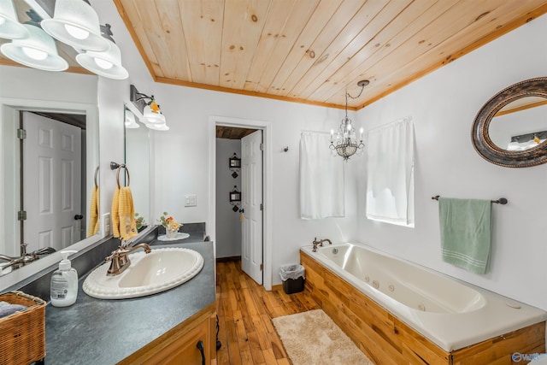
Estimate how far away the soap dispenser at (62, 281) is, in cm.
76.7
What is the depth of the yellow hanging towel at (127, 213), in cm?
135.4
